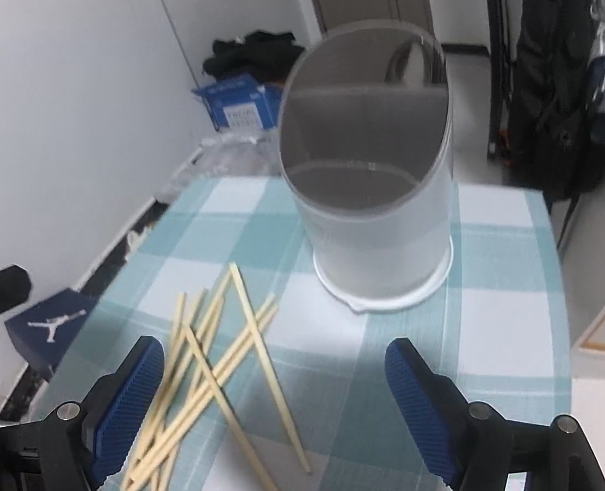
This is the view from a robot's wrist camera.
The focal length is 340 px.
What's the depth to pixel 200,37? Round it. Reply in plain English.
Measured from the camera, pixel 200,37 is 1.2 m away.
What's the depth to pixel 209,33? Round it. Reply in plain English.
Measured from the camera, pixel 209,33 is 1.3 m away.
What's the depth to pixel 36,129? Round it. Reply in plain English.
Measured from the camera, pixel 36,129 is 0.7 m away.
What's the depth to pixel 359,7? Round it. Reply in plain English.
Measured from the camera, pixel 359,7 is 1.9 m away.
